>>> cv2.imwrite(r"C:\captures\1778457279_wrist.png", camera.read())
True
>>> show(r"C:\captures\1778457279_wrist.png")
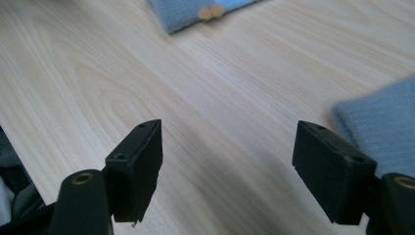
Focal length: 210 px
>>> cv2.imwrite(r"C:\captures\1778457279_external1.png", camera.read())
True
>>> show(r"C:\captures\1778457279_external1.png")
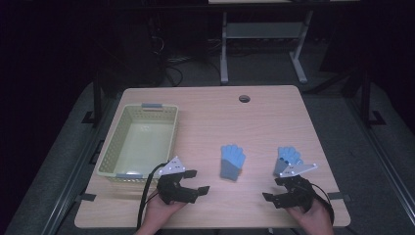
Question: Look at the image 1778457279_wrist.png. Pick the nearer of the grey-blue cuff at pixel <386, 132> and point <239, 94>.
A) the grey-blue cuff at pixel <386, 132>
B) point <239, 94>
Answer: A

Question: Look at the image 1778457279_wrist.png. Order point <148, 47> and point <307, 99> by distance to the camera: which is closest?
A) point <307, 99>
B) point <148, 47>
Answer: A

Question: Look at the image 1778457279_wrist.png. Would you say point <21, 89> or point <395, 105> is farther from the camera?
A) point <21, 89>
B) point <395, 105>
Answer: A

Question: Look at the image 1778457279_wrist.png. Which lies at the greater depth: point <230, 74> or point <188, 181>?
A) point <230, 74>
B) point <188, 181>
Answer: A

